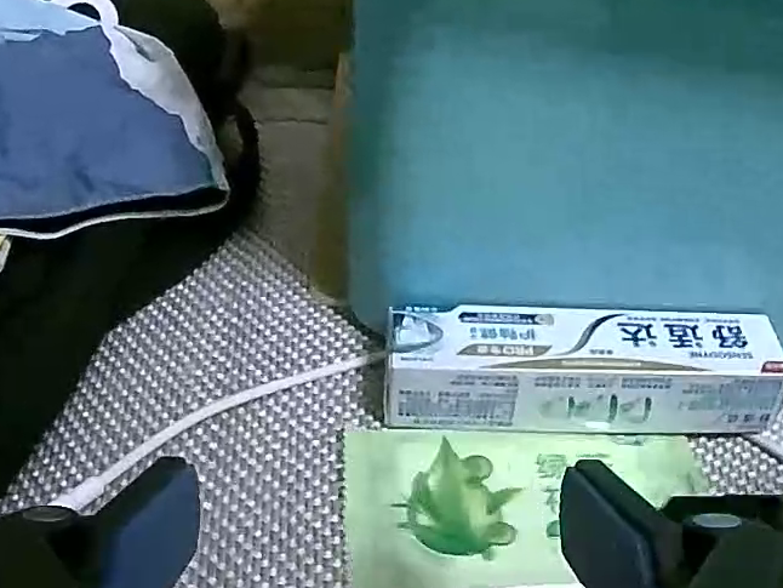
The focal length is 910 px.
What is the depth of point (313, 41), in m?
0.451
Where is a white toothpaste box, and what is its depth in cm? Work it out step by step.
Pixel: (475, 365)
Opposite edges: (586, 430), (590, 310)
Size in the image = √((590 − 586)² + (430 − 310)²) = 120 px
Physical size ≈ 3.6 cm
Distance from the camera = focal length × physical size / size in the image = 910 × 3.6 / 120 = 27.3 cm
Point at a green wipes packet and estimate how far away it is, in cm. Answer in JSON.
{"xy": [441, 513], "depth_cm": 23.7}
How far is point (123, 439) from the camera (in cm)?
24.7
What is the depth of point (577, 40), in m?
0.210
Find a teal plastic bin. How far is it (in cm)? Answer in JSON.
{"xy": [670, 53], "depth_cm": 21.1}
